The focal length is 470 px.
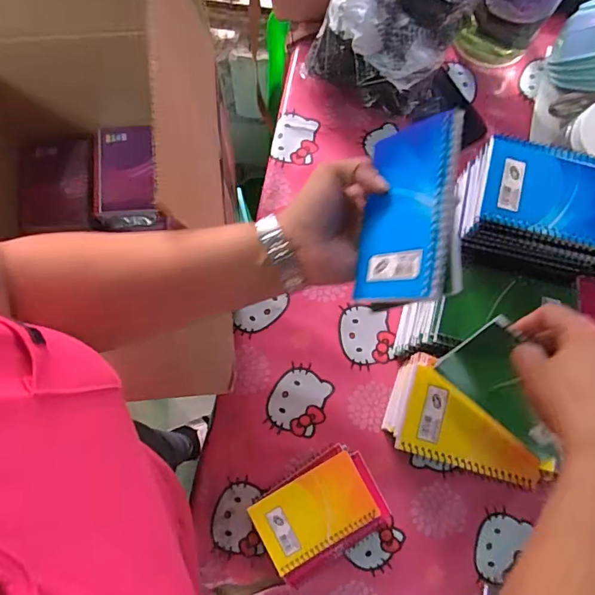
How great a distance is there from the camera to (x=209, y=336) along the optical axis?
0.489 meters

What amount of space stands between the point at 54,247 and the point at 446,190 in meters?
0.277

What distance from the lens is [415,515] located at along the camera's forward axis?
575 millimetres

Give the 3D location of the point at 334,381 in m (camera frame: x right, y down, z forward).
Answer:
(0.047, 0.108, 0.607)

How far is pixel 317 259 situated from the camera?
0.364 m

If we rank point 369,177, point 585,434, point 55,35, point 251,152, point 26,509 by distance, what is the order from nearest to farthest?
point 26,509 < point 585,434 < point 369,177 < point 55,35 < point 251,152

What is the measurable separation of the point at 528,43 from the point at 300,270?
605 mm

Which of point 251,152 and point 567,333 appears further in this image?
point 251,152

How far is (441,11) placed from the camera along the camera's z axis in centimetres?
55.8

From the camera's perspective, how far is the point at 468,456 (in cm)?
43.8

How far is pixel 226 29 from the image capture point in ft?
3.098

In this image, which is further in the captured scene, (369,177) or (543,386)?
(369,177)

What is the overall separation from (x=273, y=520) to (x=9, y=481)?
390mm

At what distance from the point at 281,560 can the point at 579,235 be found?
453 mm

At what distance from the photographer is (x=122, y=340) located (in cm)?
36.3

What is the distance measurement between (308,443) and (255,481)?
79 mm

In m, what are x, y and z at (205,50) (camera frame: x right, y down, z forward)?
(-0.111, -0.298, 0.572)

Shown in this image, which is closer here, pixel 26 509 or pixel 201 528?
pixel 26 509

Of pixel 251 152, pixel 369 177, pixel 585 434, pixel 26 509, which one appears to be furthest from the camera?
pixel 251 152

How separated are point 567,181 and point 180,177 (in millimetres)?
507

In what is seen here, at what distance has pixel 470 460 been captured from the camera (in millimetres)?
438

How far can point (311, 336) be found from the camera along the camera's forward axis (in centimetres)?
61.7

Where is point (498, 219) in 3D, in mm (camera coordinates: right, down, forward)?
(184, -72, 434)
